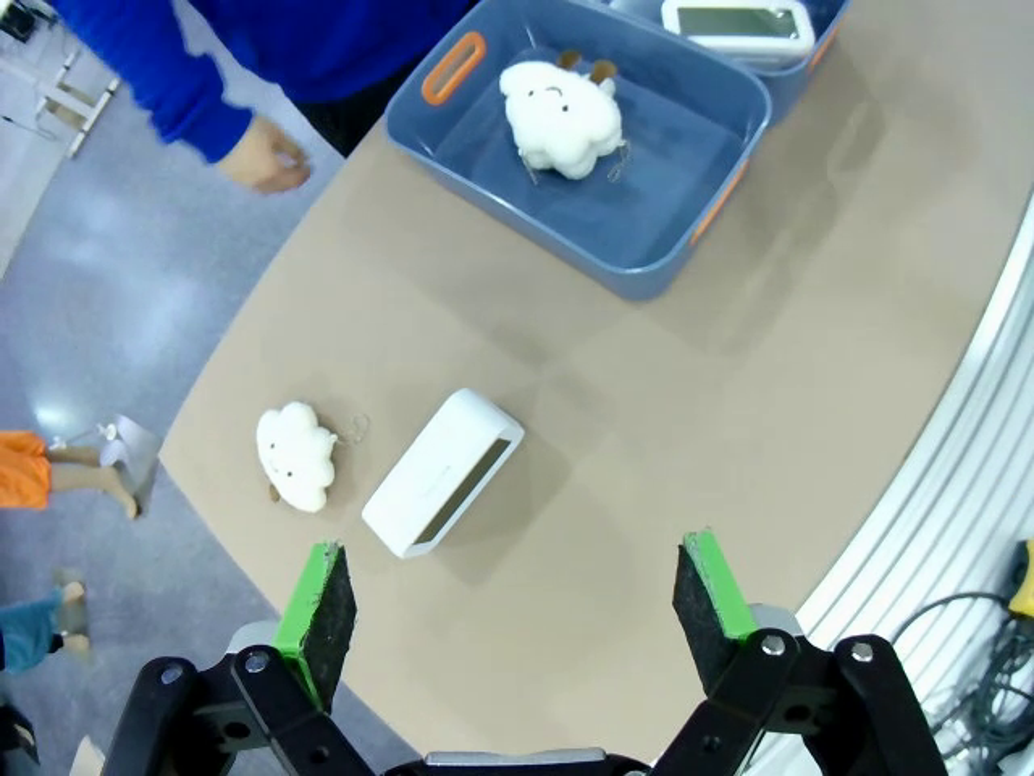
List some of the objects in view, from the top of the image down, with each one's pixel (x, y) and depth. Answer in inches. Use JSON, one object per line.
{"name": "blue plastic bin", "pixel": [695, 118], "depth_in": 18.4}
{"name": "white cloud plush toy", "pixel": [563, 120], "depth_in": 16.2}
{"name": "white cloud plush toy", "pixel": [294, 453], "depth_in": 19.5}

